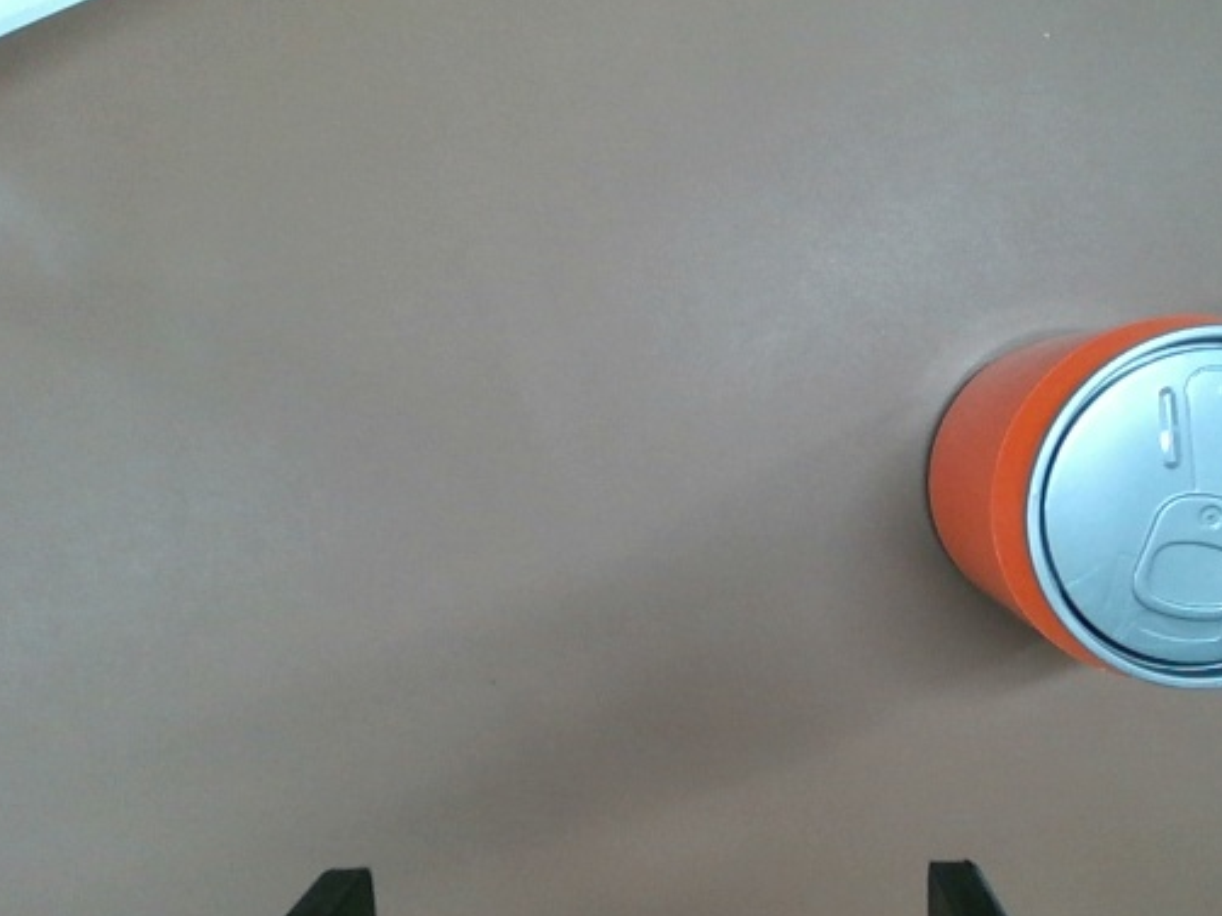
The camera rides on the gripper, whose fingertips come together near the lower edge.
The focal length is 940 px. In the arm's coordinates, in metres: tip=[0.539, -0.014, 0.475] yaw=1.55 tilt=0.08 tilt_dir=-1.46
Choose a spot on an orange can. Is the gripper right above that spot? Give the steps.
Orange can: pixel (1194, 501)
Where the gripper would land: (747, 535)
Offset right in the picture ≈ 0.208 m
Offset up in the picture ≈ 0.038 m
Picture right, in the arm's axes = (cos(yaw), sin(yaw)) = (cos(1.55), sin(1.55)) = (0.021, 1.000)
Picture up, in the arm's axes = (-sin(yaw), cos(yaw)) = (-1.000, 0.021)
Move = offset right · picture right + offset up · picture up = 0.208 · (0.021, 1.000) + 0.038 · (-1.000, 0.021) = (-0.034, 0.209) m
Target = tip + move = (0.539, -0.014) + (-0.034, 0.209) = (0.505, 0.195) m
Length of the move = √((-0.034)² + 0.209²) = 0.212 m
Lined up (within 0.02 m)? 0.212 ≥ 0.02, so no
